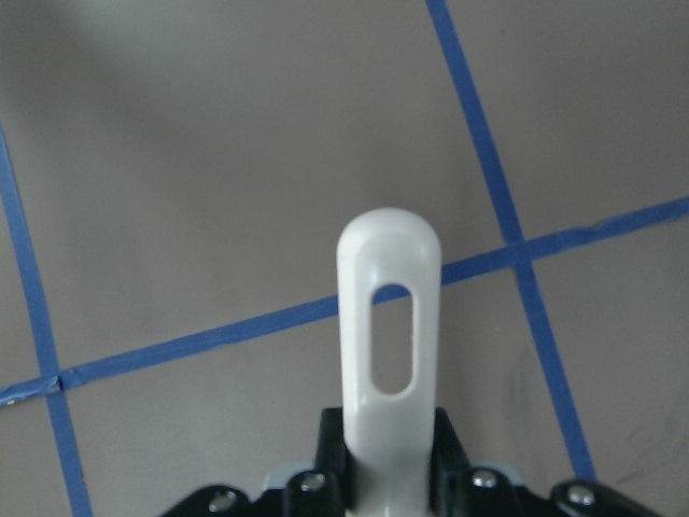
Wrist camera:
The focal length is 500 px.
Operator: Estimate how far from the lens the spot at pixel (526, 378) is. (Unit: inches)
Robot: 9.6
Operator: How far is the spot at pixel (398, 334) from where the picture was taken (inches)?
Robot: 9.8
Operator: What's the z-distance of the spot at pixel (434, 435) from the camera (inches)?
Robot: 5.5
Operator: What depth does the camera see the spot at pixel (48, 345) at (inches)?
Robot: 10.0
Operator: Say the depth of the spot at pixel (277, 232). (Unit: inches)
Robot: 10.0
